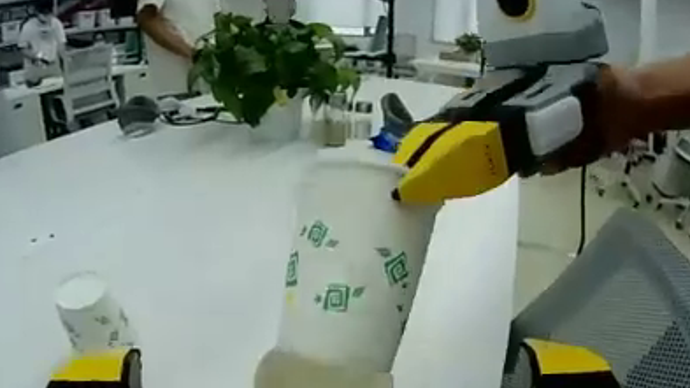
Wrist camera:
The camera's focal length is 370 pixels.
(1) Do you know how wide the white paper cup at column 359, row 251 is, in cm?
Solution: 5.6cm.
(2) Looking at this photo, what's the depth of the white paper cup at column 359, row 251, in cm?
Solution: 14.5cm.
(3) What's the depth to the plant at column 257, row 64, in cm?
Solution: 74.3cm.
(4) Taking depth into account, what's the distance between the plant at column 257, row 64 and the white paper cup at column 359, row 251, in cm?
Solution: 67.3cm.
